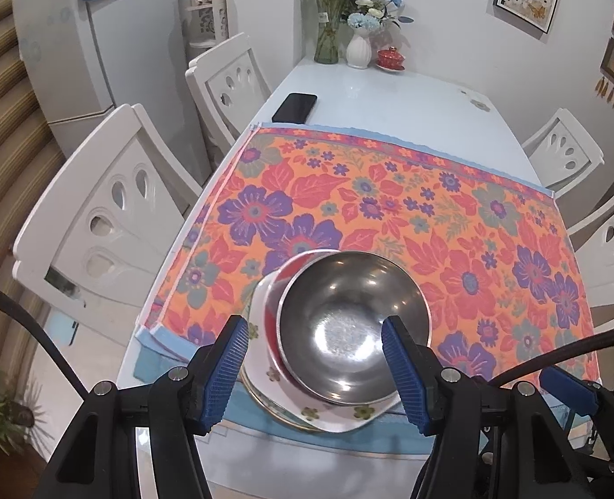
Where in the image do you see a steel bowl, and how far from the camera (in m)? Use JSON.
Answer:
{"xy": [351, 327], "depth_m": 0.216}

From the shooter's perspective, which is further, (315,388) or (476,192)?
(476,192)

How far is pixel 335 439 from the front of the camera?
24.3 cm

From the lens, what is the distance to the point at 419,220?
409 millimetres

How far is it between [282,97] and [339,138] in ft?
0.846

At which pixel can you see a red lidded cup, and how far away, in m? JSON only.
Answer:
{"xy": [391, 58], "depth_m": 0.767}

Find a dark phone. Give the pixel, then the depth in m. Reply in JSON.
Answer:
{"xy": [294, 108], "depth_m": 0.598}

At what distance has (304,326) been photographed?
0.202 meters

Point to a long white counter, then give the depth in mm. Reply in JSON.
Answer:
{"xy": [382, 100], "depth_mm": 667}

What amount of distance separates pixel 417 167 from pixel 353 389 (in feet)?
1.446

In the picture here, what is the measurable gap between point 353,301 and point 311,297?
3.7 cm

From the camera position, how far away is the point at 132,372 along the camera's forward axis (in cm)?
27.2

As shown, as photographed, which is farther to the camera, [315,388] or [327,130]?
[327,130]

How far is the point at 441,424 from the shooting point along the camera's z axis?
0.059m

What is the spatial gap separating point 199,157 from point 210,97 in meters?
0.893

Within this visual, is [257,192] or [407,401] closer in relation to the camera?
[407,401]

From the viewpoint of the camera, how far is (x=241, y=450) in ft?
0.775

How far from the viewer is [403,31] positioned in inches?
28.92

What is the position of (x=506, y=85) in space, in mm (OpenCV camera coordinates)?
(830, -690, 755)

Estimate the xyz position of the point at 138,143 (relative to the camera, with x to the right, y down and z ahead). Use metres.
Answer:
(-0.303, -0.190, 0.398)

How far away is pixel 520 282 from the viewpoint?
0.347 metres
